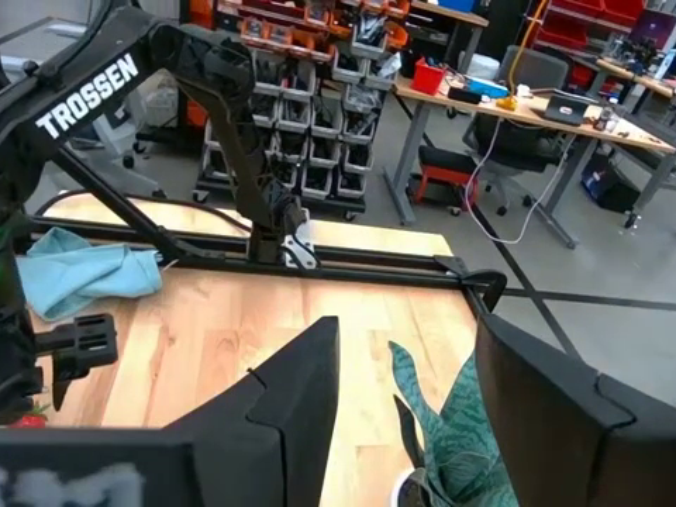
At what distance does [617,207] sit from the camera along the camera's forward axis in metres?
3.707

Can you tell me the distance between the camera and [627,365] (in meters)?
2.128

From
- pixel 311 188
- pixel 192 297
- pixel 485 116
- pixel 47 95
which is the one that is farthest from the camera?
pixel 485 116

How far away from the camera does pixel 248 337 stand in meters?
0.647

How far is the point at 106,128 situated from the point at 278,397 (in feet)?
7.229

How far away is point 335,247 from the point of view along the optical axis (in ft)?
2.763

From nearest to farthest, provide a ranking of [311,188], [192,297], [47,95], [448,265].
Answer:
[47,95]
[192,297]
[448,265]
[311,188]

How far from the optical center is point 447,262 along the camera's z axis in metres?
0.870

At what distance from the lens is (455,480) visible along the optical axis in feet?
1.221

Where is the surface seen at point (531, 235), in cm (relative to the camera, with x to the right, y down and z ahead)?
(131.8, -12.0, 301.7)

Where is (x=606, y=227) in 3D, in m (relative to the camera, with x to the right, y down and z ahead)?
(2.094, -0.204, 3.419)

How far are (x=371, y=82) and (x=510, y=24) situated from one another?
3.443 m

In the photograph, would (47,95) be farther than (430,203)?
No

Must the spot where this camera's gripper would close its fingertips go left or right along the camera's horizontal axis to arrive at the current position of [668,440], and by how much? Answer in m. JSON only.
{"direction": "right", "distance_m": 0.018}

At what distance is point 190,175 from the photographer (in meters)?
2.530

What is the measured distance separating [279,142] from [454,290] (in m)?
1.801

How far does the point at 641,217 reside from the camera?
371.8cm

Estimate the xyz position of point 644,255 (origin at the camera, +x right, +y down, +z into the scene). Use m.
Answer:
(2.219, 0.014, 3.150)

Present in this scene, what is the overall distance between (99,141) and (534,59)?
8.727ft

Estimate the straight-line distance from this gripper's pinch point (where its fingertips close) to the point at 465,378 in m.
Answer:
0.330

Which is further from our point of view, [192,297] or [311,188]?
[311,188]

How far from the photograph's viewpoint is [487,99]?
2471 mm

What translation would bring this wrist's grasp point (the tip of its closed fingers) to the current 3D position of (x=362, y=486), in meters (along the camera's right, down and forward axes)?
(0.011, 0.241, 0.395)

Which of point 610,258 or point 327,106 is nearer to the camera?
point 327,106

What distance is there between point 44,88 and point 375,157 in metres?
3.190

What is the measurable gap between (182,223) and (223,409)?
81.1 centimetres

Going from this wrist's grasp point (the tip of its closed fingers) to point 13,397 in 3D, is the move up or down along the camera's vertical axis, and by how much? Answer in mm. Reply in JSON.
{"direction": "down", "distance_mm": 89}
